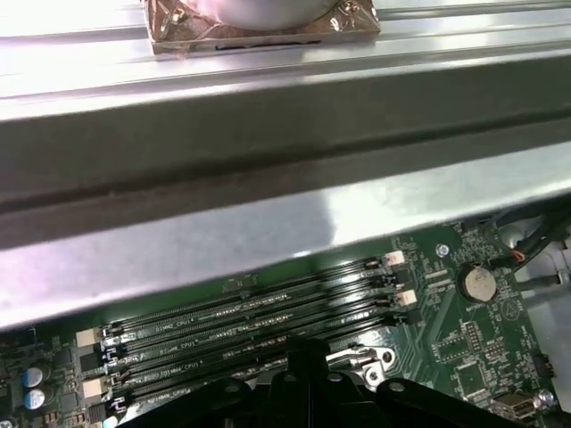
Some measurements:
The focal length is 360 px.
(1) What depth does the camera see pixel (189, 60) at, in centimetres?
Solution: Approximately 22.0 centimetres.
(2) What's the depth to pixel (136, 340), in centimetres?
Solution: It's about 16.5 centimetres away.
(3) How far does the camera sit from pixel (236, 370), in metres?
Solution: 0.172 metres or so.
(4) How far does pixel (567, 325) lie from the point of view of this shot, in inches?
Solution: Estimated at 9.1 inches.
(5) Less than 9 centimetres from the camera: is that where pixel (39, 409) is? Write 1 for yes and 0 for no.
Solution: 0
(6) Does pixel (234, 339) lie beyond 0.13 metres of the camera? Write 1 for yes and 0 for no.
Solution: 1
